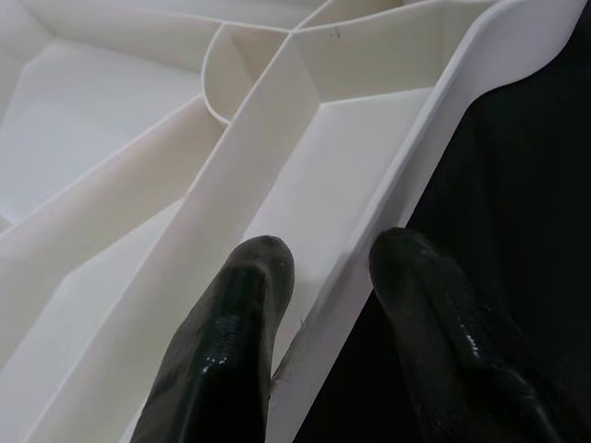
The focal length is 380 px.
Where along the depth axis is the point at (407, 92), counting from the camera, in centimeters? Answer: The camera sees the point at (407, 92) at a depth of 14.5 centimeters.
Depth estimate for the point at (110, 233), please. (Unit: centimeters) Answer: From where the picture was taken, the point at (110, 233) is about 17.8 centimeters away.
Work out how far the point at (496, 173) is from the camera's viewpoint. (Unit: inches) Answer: The range from the camera to the point at (496, 173) is 4.7 inches.
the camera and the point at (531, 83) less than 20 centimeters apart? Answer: Yes
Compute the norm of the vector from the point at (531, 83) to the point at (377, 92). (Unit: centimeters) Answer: A straight line from the point at (531, 83) to the point at (377, 92) would be 5.3 centimeters long.
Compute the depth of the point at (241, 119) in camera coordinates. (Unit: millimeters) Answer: In camera coordinates, the point at (241, 119) has a depth of 142 millimeters.
